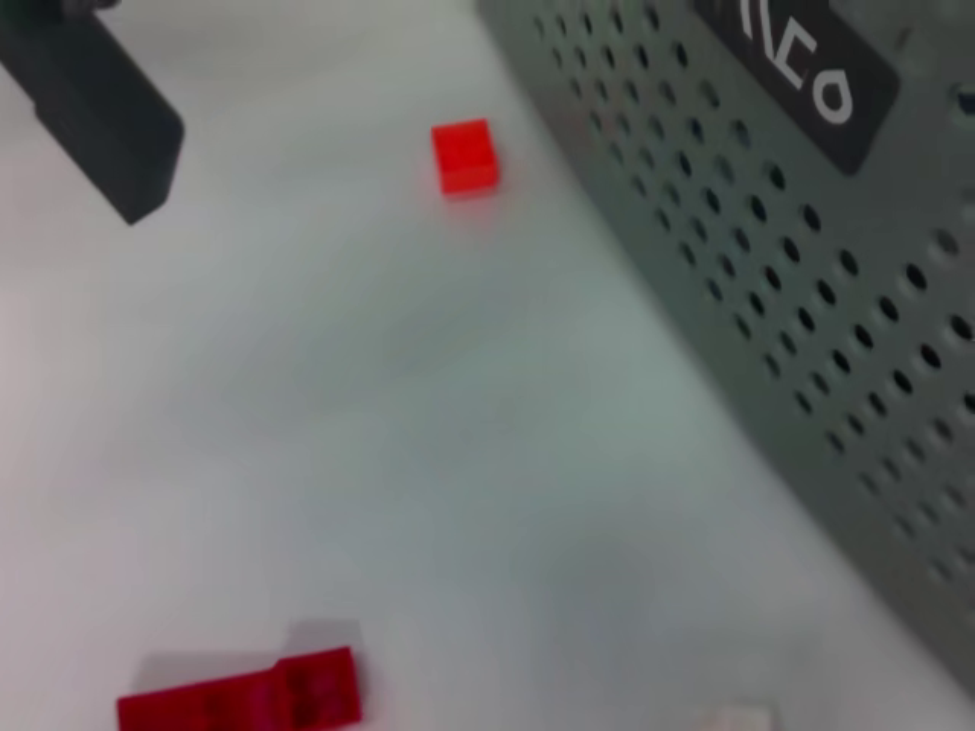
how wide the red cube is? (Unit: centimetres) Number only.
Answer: 1.6
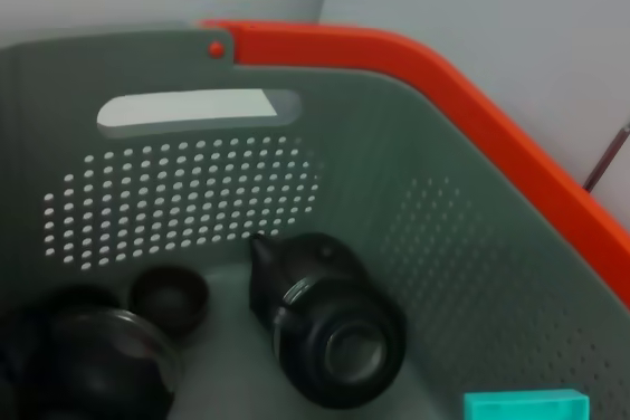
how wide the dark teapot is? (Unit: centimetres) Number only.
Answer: 6.8
